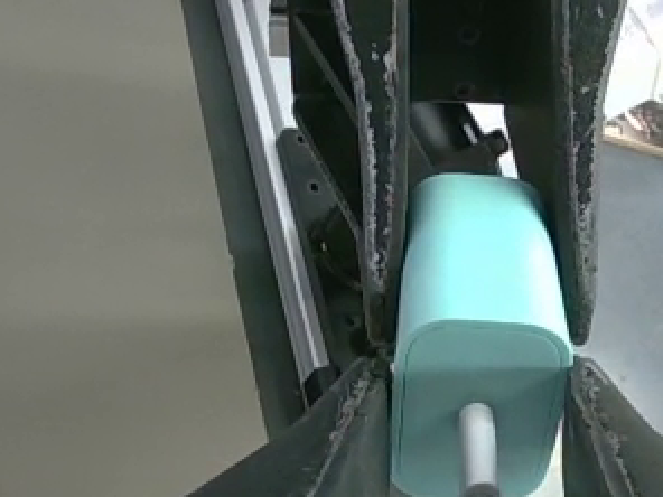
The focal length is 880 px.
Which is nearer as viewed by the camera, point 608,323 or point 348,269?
point 348,269

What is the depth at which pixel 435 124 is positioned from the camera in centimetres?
46.7

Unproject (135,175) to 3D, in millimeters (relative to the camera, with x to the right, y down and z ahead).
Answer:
(-114, -43, 543)

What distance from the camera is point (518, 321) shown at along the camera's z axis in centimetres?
12.6

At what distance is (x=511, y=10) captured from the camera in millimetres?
192

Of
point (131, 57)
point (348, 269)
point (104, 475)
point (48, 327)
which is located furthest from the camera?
point (131, 57)

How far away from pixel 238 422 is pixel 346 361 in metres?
0.079

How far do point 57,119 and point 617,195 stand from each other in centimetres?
49.9

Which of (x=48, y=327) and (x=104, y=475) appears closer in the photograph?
(x=104, y=475)

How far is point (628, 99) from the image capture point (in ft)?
1.556

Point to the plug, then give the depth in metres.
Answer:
[480, 366], 0.130 metres

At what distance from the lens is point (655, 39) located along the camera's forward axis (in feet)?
1.485

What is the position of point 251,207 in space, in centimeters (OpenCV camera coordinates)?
(-4.9, -2.6, 57.6)

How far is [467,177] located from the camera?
163 mm

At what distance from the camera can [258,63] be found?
0.643 meters

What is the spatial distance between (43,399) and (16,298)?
56 mm

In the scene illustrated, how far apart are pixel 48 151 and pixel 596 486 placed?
469 millimetres

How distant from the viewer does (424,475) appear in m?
0.141
